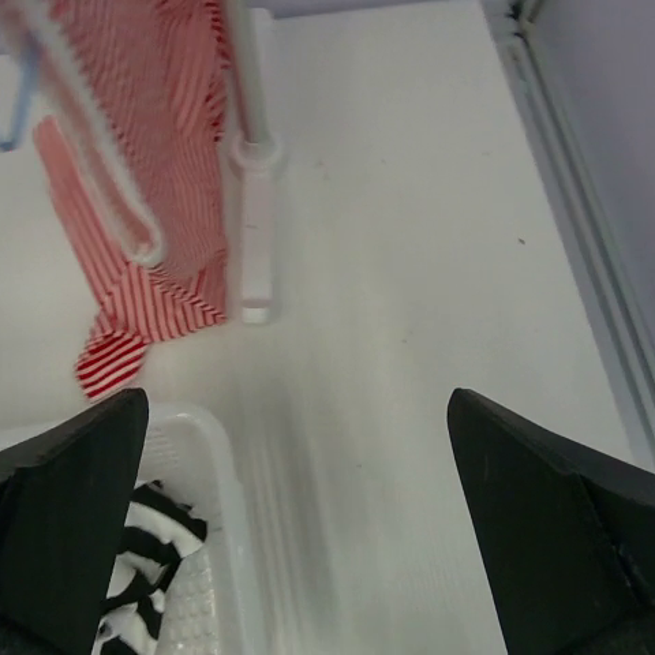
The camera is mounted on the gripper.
- From where this photo was taken, how far away is the white basket at pixel [212, 617]? Reply in plain English.
- The white basket at pixel [212, 617] appears at a camera distance of 42.5 centimetres.
- how far is the white basket at pixel [212, 617] off the gripper centerline, left or right? Reply in plain English.
- Seen from the wrist camera, the white basket at pixel [212, 617] is offset from the fingertips by 7.0 centimetres to the left.
